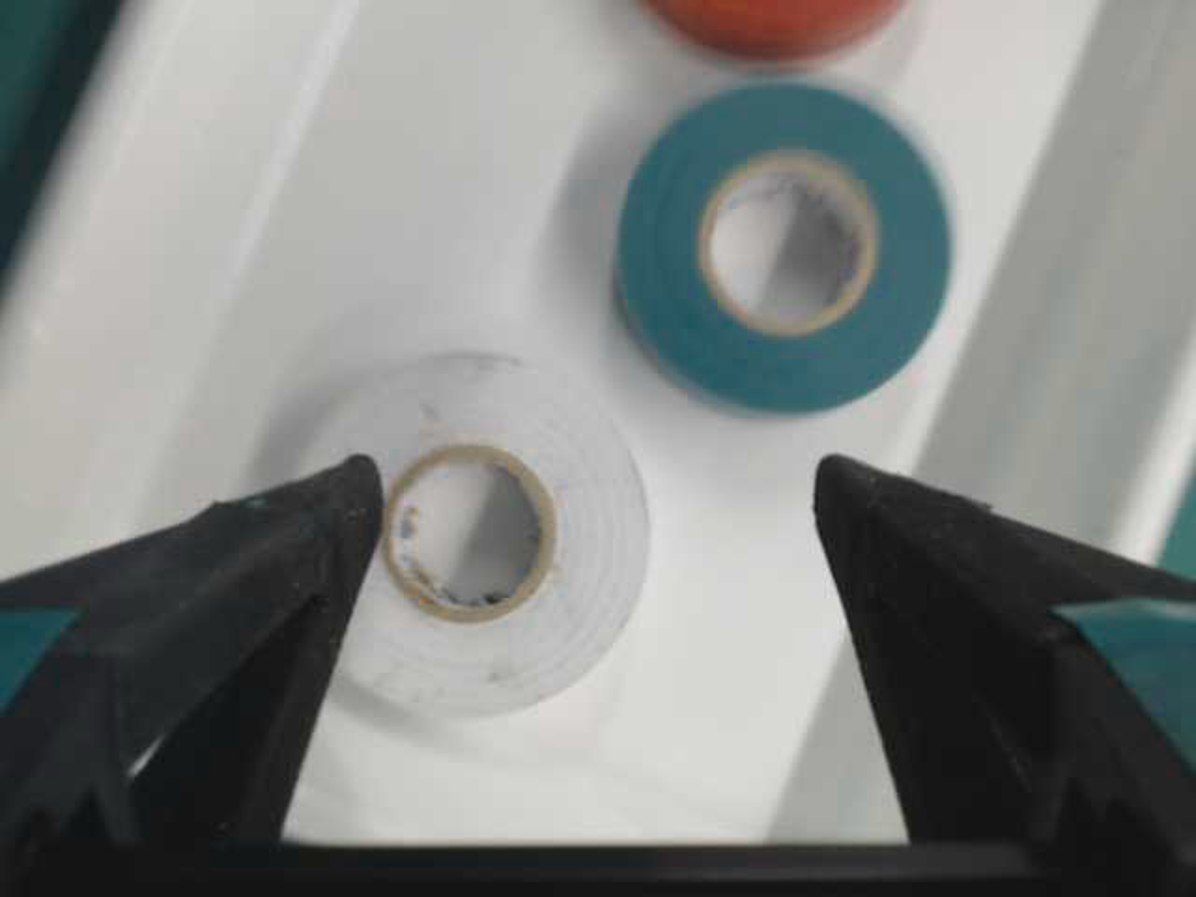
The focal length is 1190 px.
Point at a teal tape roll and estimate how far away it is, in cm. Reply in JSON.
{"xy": [774, 129], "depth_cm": 24.8}
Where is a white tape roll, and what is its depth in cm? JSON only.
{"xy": [483, 615], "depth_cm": 25.7}
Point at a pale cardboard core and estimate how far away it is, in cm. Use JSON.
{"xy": [471, 522], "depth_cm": 26.5}
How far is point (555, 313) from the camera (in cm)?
26.5
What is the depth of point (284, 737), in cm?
13.1
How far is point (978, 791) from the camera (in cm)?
12.6
